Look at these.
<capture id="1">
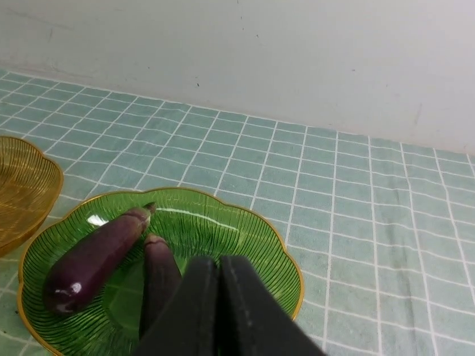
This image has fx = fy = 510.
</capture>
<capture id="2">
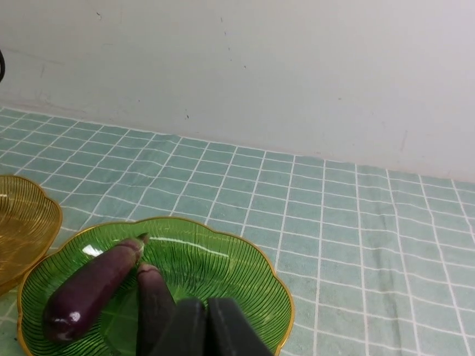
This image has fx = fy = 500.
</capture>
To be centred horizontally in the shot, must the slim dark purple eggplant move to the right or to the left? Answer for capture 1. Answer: Right
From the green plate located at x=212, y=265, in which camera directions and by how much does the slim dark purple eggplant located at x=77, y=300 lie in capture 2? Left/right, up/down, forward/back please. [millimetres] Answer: Left 123 millimeters / down 19 millimeters / back 103 millimeters
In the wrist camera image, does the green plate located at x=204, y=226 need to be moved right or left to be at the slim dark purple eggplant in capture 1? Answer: Left
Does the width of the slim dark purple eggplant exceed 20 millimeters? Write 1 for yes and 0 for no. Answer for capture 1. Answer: 1
